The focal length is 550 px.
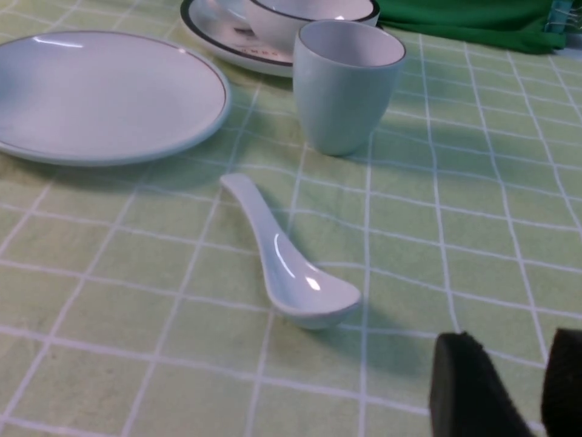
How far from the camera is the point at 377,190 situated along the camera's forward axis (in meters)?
0.378

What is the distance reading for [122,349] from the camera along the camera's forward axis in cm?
25.8

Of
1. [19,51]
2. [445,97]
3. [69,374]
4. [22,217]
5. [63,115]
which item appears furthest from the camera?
[445,97]

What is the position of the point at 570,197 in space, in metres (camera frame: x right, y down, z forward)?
(0.208, -0.016, 0.404)

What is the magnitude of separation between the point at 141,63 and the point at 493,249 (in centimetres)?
30.2

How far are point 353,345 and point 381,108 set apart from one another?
0.565ft

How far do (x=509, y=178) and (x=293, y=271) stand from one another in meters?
0.209

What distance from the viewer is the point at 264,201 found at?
338 mm

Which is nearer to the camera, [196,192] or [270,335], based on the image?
[270,335]

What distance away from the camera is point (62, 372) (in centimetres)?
24.5

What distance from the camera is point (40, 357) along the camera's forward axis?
0.818ft

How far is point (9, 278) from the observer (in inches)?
11.02

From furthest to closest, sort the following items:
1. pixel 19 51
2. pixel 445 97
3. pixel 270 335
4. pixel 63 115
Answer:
pixel 445 97
pixel 19 51
pixel 63 115
pixel 270 335

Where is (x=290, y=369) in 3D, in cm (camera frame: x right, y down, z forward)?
(0.0, 7.2, 26.0)

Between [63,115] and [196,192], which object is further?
[63,115]

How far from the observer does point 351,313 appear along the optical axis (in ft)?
0.864

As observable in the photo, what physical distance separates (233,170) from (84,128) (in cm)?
10.4

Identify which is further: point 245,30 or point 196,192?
point 245,30

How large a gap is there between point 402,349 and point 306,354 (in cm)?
5.1

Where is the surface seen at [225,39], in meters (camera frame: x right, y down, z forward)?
(-0.060, -0.163, 0.507)

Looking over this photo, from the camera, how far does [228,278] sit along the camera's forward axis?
299 mm

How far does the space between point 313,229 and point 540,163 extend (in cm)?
21.6

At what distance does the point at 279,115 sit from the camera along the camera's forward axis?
0.436m
